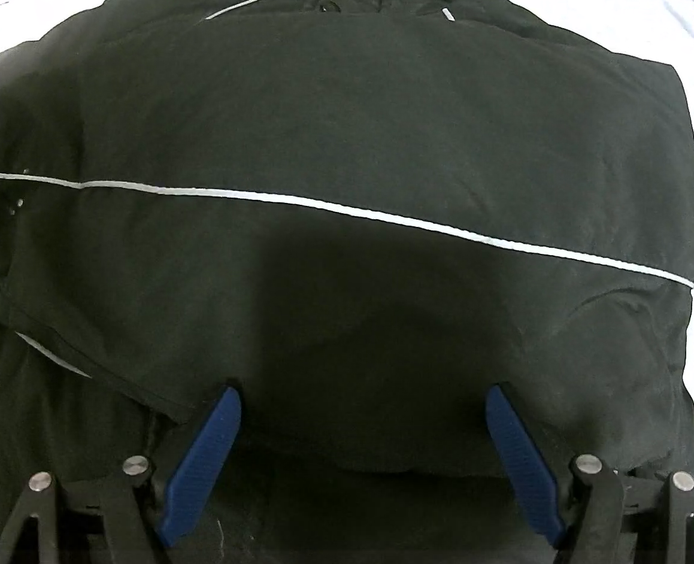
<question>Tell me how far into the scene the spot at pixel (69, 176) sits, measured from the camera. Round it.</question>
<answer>About 14 centimetres.</answer>
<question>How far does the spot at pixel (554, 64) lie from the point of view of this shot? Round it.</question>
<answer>About 14 centimetres.</answer>
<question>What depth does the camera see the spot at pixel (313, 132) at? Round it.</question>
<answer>About 13 centimetres.</answer>
